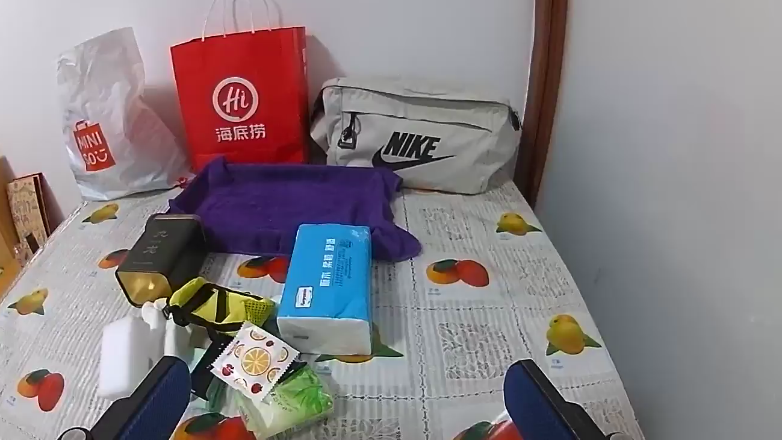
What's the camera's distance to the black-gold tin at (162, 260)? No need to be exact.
About 39 cm from the camera.

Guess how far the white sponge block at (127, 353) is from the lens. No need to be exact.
Looks like 30 cm.

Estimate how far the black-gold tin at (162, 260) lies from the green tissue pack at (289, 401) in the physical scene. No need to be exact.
About 23 cm, straight-line.

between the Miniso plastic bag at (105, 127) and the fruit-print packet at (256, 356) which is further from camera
The Miniso plastic bag sits farther back.

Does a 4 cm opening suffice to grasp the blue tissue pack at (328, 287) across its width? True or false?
False

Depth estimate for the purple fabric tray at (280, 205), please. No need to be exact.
Maybe 60 cm.

